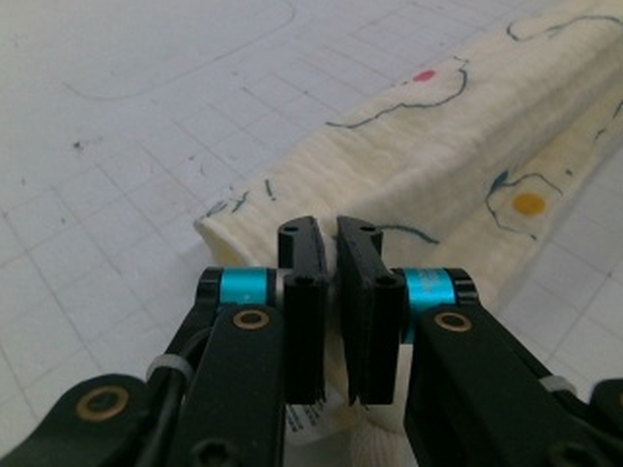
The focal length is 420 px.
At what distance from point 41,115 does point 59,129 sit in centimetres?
1.7

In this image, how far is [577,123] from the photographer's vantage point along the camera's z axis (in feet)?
0.593

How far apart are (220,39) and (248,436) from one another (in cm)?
23.7

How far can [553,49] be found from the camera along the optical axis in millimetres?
168

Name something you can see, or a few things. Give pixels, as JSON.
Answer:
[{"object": "cloth", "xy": [477, 146]}]

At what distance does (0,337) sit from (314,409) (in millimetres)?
100

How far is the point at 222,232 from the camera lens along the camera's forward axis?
11.3cm

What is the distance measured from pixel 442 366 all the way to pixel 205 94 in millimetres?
181

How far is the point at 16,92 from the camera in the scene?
8.00 inches

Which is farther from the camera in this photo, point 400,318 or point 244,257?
point 244,257

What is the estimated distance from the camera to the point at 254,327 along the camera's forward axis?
2.64 inches

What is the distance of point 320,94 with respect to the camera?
0.676 feet

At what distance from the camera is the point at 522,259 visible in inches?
5.45

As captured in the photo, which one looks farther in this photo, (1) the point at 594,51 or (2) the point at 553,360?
(1) the point at 594,51

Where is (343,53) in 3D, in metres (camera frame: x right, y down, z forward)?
(0.017, -0.098, 0.231)

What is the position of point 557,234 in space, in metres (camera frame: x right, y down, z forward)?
(0.086, 0.000, 0.154)

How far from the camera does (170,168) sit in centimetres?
17.1
